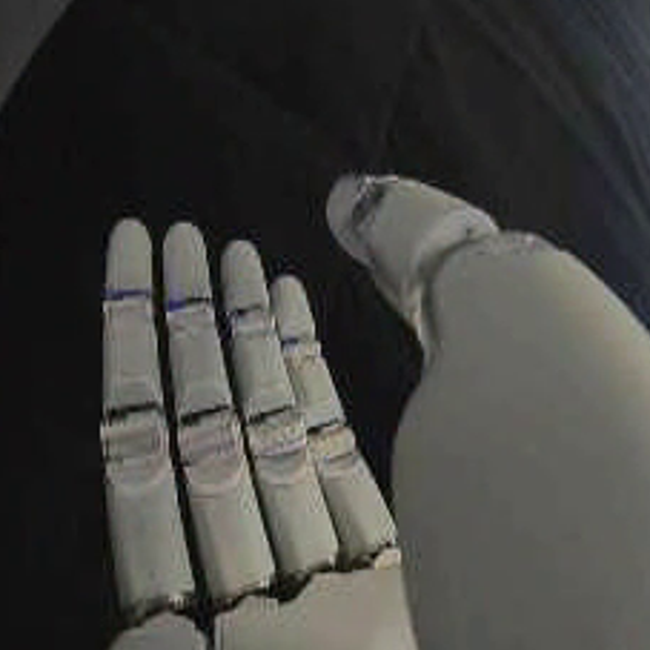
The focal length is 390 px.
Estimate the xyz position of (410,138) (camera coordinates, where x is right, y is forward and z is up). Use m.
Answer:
(0.170, 0.761, 0.313)

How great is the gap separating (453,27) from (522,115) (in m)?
0.262

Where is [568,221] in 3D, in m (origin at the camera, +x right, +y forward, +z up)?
(0.649, 0.895, 0.234)

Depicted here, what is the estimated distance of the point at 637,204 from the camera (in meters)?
1.029

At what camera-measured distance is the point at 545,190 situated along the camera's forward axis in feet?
2.878

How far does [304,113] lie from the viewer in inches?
27.28

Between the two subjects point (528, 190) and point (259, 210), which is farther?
point (528, 190)

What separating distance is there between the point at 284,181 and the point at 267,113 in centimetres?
11.1

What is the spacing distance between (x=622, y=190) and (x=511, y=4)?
2.028ft

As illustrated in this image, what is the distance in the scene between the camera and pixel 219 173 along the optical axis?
2.065 ft

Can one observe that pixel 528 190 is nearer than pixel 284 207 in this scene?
No

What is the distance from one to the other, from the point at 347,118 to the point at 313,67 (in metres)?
0.109

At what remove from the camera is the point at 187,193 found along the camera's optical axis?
0.599 meters

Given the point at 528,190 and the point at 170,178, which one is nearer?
the point at 170,178

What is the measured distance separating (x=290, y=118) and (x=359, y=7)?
0.974 feet

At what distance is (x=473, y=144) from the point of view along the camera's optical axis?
81.3 cm

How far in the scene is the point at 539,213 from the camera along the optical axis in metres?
0.860

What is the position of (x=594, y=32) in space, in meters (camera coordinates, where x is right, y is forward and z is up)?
(0.963, 1.067, 0.916)

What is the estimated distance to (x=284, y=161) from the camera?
26.44 inches

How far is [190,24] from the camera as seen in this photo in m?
0.634

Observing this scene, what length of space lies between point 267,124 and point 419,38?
41.8cm
